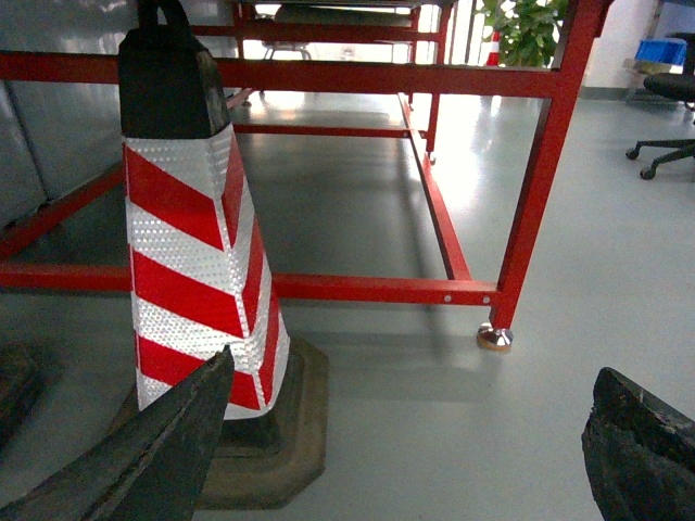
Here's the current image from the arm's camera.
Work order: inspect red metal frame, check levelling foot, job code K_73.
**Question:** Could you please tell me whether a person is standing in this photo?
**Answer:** No, there is no person in view.

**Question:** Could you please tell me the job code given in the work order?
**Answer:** K_73

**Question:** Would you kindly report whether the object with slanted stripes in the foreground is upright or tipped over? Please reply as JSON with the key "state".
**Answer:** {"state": "upright"}

**Question:** Which one's further back, the spot at pixel [222, 231] or the spot at pixel [281, 495]?
**Answer:** the spot at pixel [281, 495]

**Question:** How far from the camera would you say the footed post at [531, 216] is?
**Answer:** 77.9 centimeters

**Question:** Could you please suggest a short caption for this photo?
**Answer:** Striped traffic cone beside a red metal frame

